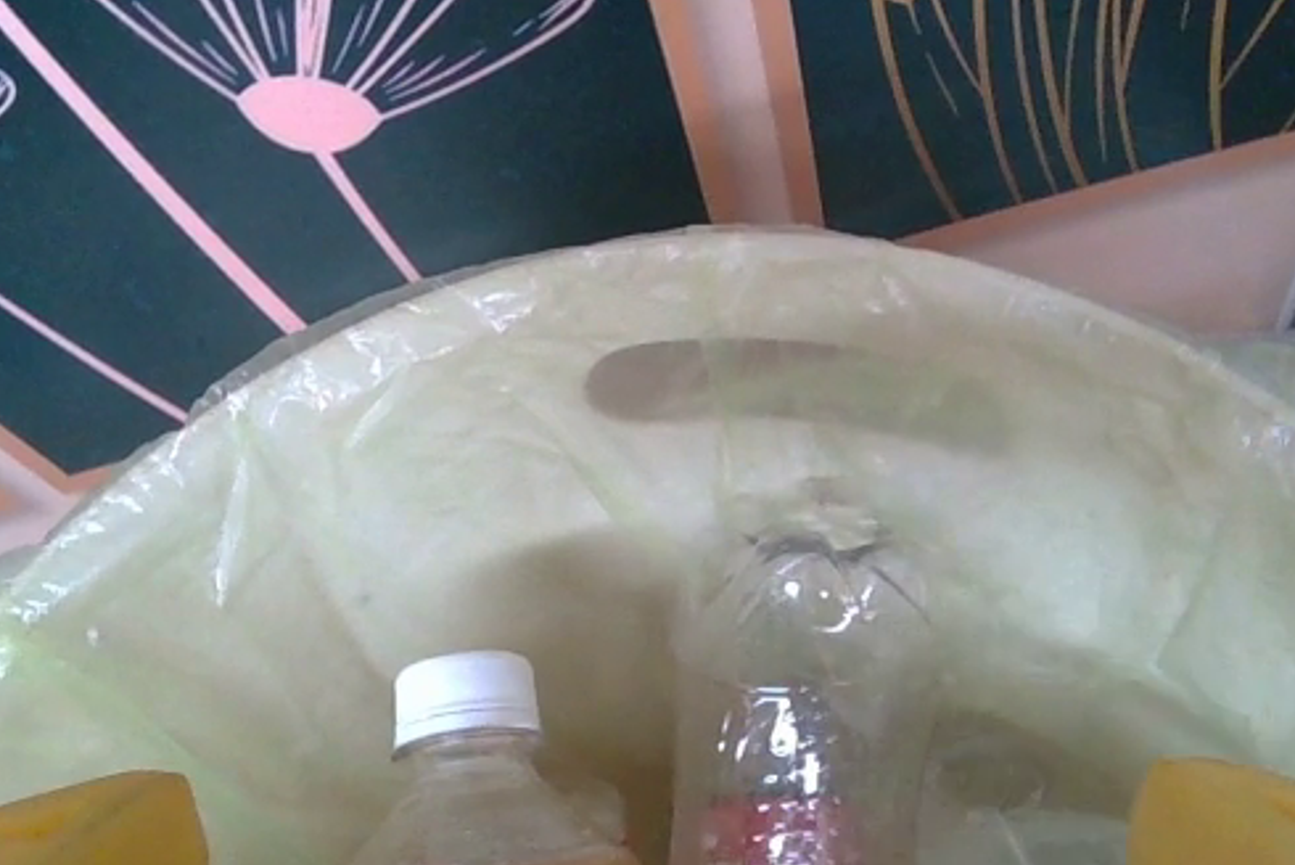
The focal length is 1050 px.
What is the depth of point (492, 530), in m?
0.235
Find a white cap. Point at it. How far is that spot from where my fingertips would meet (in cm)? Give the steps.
Where the fingertips would meet: pixel (662, 822), depth ~ 9.3 cm
White cap: pixel (477, 689), depth ~ 22.0 cm
Forward = object depth - fingertip depth = 22.0 - 9.3 = 12.7 cm
Right of the fingertips ~ -3.6 cm
Down from the fingertips ~ 1.9 cm
Straight-line distance = sqrt(forward**2 + right**2 + down**2) = sqrt(12.7**2 + (-3.6)**2 + 1.9**2) = 13.3 cm
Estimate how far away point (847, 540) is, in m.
0.237
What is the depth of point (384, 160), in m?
0.357
